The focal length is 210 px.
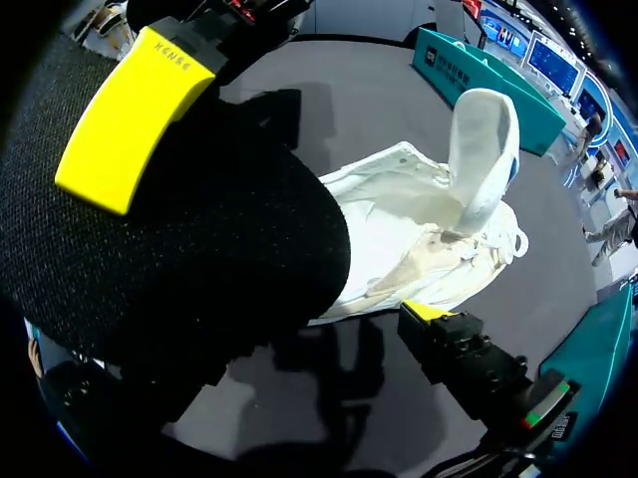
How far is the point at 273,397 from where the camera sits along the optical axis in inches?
5.57

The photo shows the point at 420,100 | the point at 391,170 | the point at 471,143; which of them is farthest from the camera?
the point at 420,100

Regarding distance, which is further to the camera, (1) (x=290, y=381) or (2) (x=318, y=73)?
(2) (x=318, y=73)

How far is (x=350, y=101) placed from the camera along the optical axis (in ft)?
1.077

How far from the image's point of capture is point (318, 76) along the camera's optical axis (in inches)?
15.11

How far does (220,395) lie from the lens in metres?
0.137

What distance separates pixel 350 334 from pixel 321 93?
15.44 inches

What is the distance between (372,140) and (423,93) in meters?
0.252

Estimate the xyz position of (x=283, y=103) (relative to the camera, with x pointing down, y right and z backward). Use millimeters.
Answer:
(-228, -72, -328)

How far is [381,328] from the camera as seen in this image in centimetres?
17.1

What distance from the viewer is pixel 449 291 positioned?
137mm

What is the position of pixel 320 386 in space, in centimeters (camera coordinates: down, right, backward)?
(13.8, -0.3, -14.7)

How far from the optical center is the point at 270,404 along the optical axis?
0.138 m

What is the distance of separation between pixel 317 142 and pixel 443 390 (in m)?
0.334

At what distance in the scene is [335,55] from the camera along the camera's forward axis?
46.7 cm

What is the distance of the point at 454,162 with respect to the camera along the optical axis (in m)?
0.111

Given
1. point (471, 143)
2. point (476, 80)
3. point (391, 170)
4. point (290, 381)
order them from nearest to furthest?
point (471, 143) → point (391, 170) → point (290, 381) → point (476, 80)

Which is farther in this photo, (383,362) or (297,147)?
(297,147)

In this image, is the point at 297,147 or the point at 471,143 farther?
the point at 297,147

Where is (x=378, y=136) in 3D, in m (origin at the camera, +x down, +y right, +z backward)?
(-0.135, 0.080, -0.281)

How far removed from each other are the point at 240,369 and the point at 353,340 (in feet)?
0.356

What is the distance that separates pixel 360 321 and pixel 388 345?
35 millimetres

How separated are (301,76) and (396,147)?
424 millimetres
